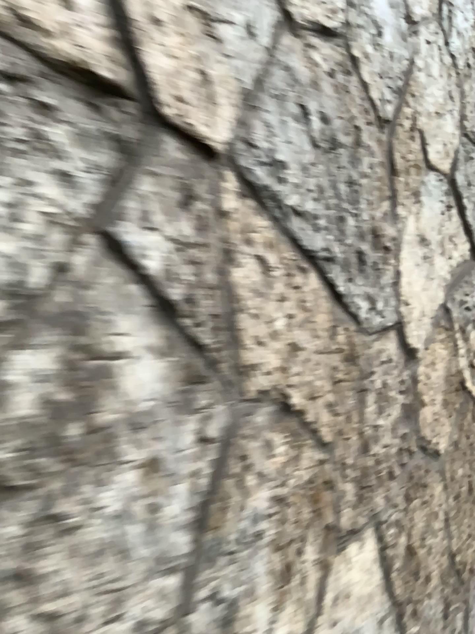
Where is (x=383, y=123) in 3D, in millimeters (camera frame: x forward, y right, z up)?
(1122, 310, 393)

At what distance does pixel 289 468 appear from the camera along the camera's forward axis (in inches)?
32.6

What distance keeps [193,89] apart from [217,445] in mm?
475

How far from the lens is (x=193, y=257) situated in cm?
70

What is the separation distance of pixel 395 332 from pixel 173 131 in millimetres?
660

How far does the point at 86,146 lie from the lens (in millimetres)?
592

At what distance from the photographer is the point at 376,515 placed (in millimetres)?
1041

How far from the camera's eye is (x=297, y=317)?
86 cm

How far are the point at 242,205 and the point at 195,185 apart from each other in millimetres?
95

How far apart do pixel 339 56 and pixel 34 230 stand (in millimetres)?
725

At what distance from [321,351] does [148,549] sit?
429 mm

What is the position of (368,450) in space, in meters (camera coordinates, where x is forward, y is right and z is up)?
(1.02, 0.25, -0.27)

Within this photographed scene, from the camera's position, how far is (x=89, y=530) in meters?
0.56

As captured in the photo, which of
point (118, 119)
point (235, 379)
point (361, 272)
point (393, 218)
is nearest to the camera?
point (118, 119)

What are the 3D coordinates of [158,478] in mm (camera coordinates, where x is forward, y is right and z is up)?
(635, -93, -200)

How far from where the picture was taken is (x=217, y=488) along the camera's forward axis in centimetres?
71

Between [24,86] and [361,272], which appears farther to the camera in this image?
[361,272]

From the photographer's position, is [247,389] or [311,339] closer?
[247,389]

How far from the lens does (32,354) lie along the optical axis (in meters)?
0.53

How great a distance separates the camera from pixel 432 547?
1252 millimetres

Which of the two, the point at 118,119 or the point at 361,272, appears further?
the point at 361,272

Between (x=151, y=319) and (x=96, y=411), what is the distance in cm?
13

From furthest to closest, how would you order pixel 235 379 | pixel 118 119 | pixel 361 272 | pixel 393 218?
pixel 393 218 → pixel 361 272 → pixel 235 379 → pixel 118 119
